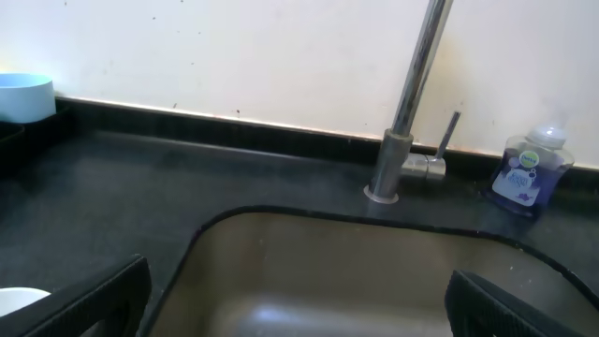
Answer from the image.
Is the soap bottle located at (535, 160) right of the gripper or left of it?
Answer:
right
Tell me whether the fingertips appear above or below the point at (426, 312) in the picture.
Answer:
above
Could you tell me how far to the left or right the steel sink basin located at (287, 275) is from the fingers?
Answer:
left 18mm
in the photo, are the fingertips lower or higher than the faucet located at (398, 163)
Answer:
lower
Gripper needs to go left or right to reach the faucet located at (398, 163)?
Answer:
right
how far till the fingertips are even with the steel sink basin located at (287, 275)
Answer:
about 112mm
